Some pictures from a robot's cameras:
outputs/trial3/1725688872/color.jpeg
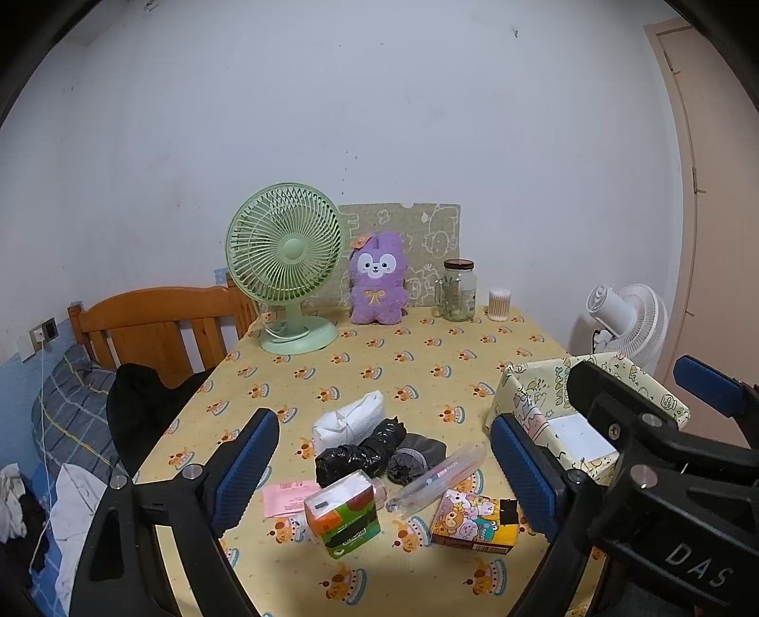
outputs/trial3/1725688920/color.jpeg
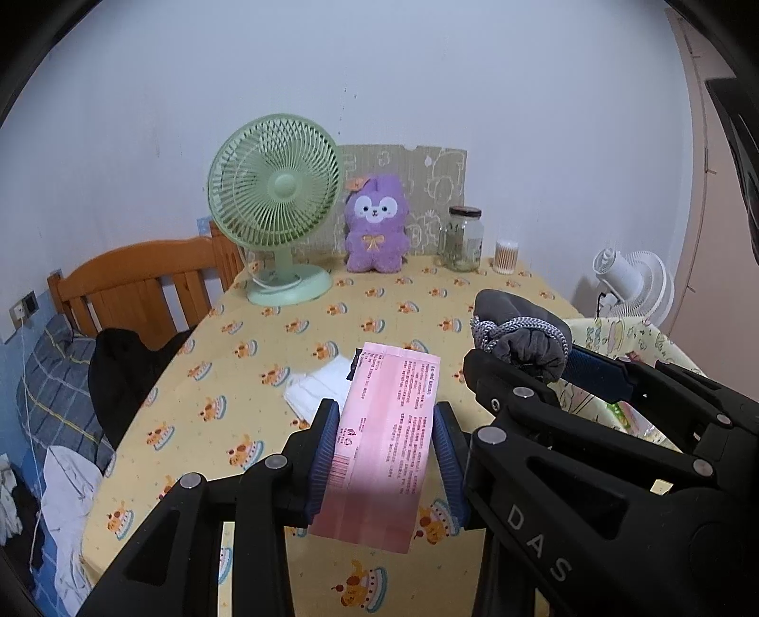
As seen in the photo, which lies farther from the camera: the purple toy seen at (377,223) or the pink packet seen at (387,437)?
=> The purple toy.
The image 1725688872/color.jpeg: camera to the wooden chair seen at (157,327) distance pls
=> Around 73.9 centimetres.
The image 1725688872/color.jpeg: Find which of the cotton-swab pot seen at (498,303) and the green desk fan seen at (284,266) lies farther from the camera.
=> The cotton-swab pot.
